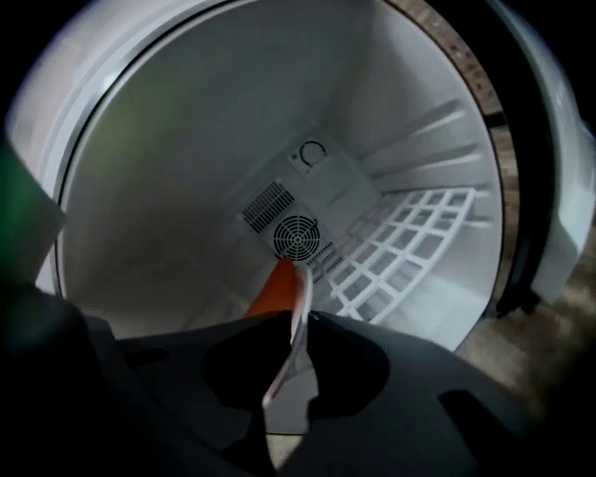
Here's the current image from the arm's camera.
estimated depth of pixel [293, 184] (centimetres) = 22.8
sensor-to-round fan grille at [297, 238] distance (centimetres) = 23.8
closer to camera (pixel [237, 263] vs pixel [244, 323]) = pixel [244, 323]
